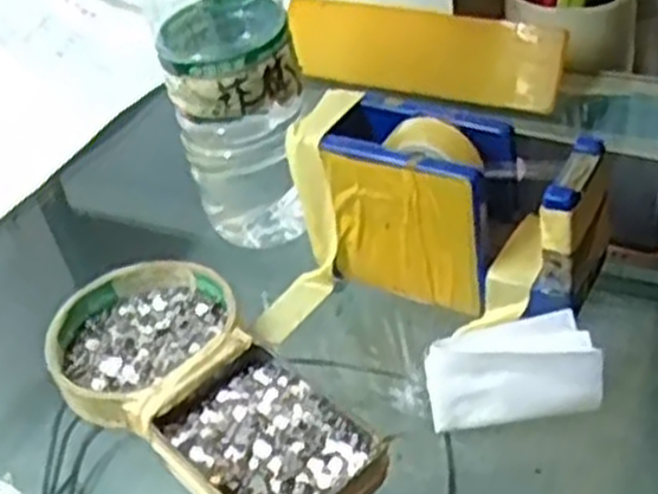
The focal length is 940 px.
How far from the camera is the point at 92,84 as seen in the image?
658mm

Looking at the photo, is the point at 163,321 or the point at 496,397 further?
the point at 163,321

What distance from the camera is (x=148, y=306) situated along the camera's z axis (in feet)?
1.52

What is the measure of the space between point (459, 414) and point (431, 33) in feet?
0.92

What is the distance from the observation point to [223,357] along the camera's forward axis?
41.0 centimetres

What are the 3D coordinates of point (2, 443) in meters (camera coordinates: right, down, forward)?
(-0.217, 0.131, 0.652)

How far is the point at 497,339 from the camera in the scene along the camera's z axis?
1.251ft

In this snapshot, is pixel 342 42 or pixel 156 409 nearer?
pixel 156 409

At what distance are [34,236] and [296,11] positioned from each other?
0.42m

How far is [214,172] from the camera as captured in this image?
0.46 metres

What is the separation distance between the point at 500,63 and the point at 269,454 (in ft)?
0.96

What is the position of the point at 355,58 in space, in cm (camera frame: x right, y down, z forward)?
(1.8, -12.3, 61.0)

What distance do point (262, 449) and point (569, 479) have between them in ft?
0.80

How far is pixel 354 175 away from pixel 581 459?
0.853 ft

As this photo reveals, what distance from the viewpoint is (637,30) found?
61.1 centimetres

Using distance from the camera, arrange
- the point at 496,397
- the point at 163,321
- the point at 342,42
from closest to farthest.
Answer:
the point at 496,397
the point at 163,321
the point at 342,42

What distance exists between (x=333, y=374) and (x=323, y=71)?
20.2cm

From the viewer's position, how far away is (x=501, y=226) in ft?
1.44

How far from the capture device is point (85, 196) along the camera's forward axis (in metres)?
0.93

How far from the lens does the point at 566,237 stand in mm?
367

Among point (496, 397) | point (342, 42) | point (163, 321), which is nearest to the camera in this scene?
point (496, 397)

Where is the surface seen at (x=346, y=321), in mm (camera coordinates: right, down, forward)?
(13, 52, 663)
